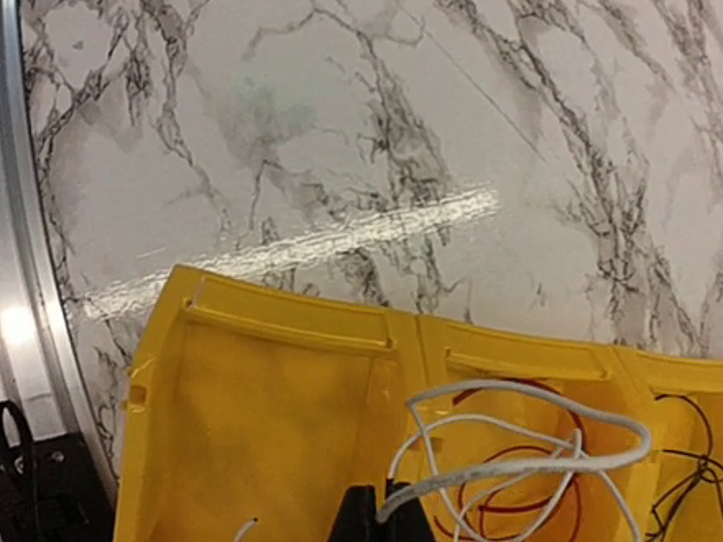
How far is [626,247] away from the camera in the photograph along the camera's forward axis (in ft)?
1.135

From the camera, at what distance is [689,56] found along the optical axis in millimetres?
375

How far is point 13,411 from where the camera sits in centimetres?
25.5

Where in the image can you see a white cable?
(431, 485)

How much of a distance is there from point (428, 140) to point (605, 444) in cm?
19.7

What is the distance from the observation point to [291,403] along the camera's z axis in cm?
29.3

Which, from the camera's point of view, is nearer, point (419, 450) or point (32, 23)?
point (419, 450)

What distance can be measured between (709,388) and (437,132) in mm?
233

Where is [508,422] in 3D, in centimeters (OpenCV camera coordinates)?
(8.4, 8.8, 31.2)

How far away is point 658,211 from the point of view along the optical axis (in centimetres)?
35.4

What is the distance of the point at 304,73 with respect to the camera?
0.308 meters

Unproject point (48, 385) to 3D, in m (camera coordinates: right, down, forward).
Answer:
(-0.169, 0.064, 0.272)

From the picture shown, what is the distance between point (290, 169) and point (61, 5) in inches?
6.90

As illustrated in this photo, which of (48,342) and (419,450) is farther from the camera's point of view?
(48,342)

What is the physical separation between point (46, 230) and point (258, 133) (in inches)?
5.09

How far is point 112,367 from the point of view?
0.276 metres

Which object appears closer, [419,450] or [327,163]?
[419,450]

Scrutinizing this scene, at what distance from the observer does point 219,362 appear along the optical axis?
11.27 inches

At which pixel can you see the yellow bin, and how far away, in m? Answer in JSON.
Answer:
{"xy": [275, 408], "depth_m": 0.291}
